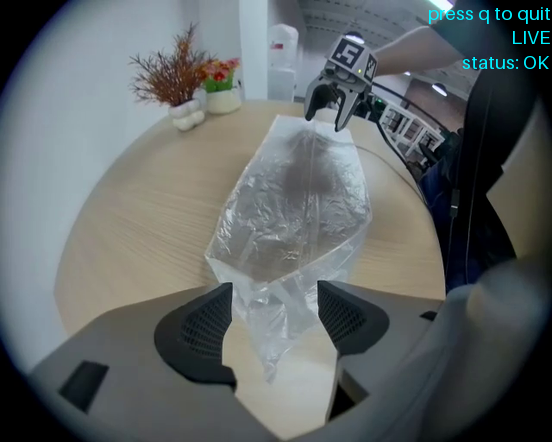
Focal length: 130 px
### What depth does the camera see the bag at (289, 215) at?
18.4 cm

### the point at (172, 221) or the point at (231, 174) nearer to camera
the point at (172, 221)

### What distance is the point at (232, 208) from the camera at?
18.9 cm

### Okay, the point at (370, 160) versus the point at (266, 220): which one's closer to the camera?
the point at (266, 220)

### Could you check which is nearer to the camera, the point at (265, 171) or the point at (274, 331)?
the point at (274, 331)

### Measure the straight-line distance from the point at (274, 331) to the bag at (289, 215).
14.6 cm

